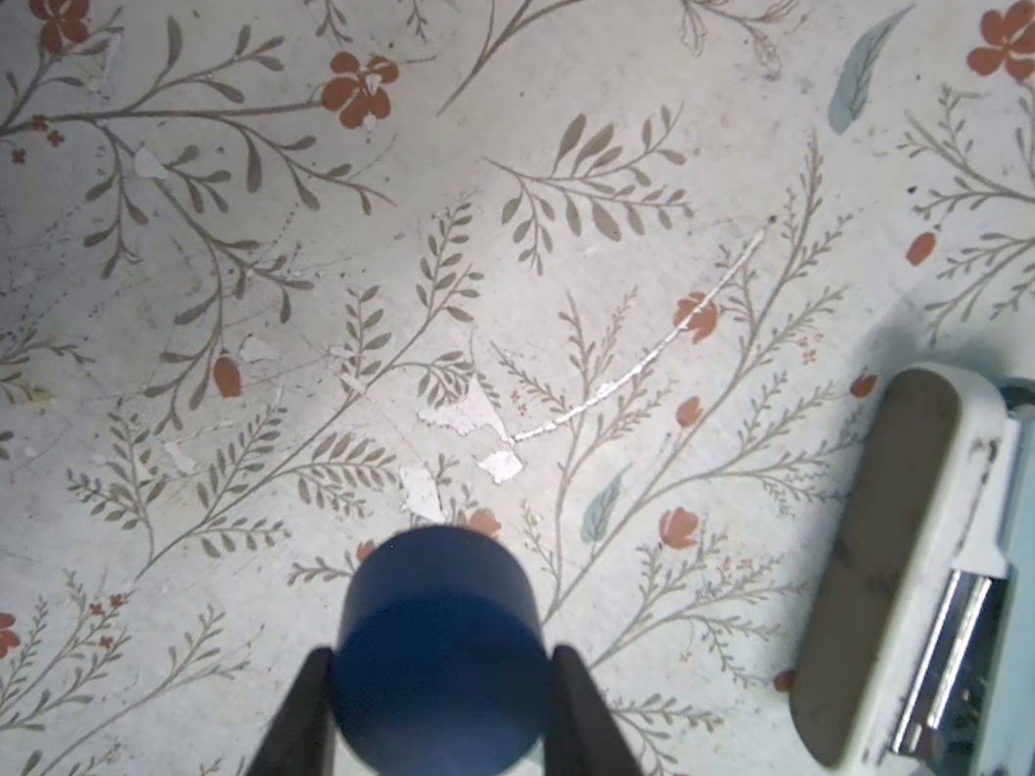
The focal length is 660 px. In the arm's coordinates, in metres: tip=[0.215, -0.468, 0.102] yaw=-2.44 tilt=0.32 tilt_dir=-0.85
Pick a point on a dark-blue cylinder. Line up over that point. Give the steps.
Dark-blue cylinder: pixel (439, 616)
Going straight down, the gripper lands at: (433, 691)
Offset right in the image ≈ 0.000 m
Offset up in the image ≈ 0.013 m
Image right, in the arm's axes = (cos(yaw), sin(yaw)) = (cos(-2.44), sin(-2.44)) = (-0.764, -0.645)
Image up, in the arm's axes = (-sin(yaw), cos(yaw)) = (0.645, -0.764)
Move = offset right × image right + offset up × image up = 0.000 × (-0.764, -0.645) + 0.013 × (0.645, -0.764) = (0.008, -0.010) m
Goal = tip + move = (0.215, -0.468) + (0.008, -0.010) = (0.223, -0.478) m
Distance to move = √(0.008² + (-0.010)²) = 0.013 m
Lined up before moving (within 0.02 m)? 0.013 < 0.02, so yes
